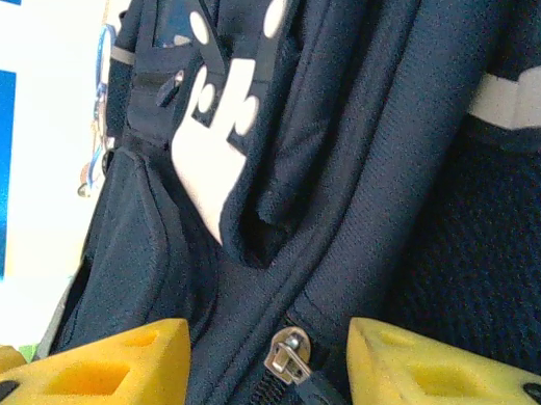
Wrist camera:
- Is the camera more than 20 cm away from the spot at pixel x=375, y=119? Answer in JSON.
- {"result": false}
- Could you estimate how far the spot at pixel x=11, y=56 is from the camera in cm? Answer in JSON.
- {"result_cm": 66.4}
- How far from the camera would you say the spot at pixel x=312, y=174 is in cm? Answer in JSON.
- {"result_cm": 11.2}
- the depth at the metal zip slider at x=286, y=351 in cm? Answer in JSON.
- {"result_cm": 11.6}
